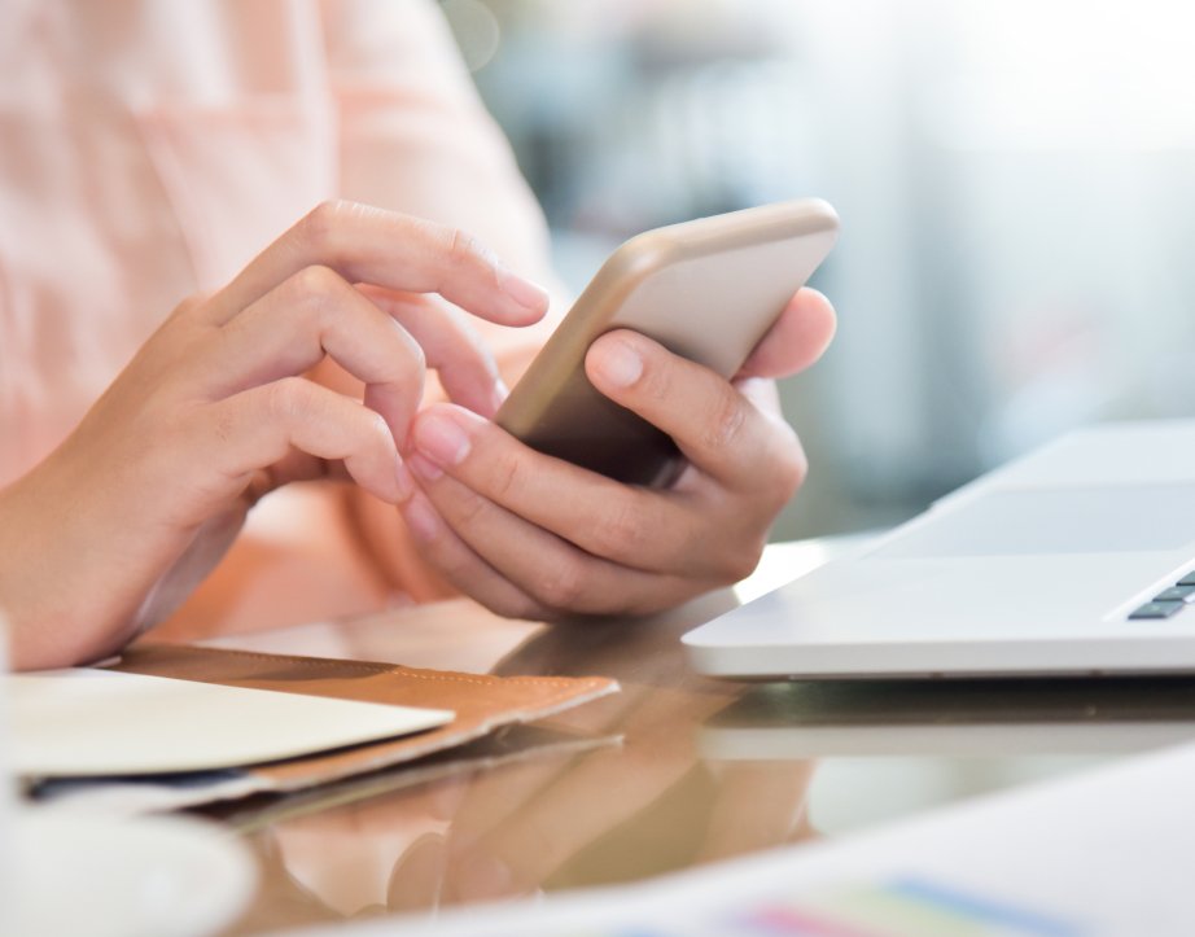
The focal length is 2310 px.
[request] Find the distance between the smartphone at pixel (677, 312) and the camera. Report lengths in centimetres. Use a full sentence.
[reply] From the viewpoint of this photo, the smartphone at pixel (677, 312) is 70.4cm away.
